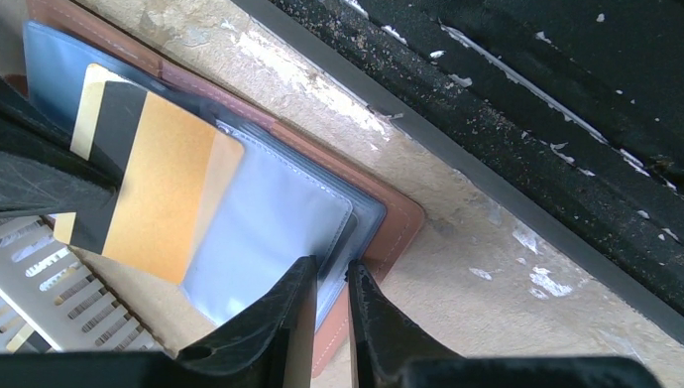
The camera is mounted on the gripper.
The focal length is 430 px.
Along the viewing direction, how far away is the open reddish-brown leather card holder at pixel (402, 221)? Answer in inches. Use a full sentence.
=> The camera sees the open reddish-brown leather card holder at pixel (402, 221) at a depth of 5.4 inches.
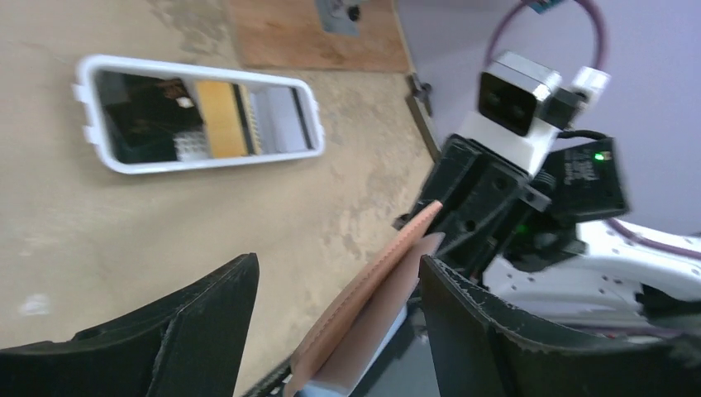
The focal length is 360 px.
Along the viewing direction, how far away is the surface at (448, 309)? Answer in inches. Use a full sentence.
=> The camera sees the surface at (448, 309) at a depth of 3.9 inches.
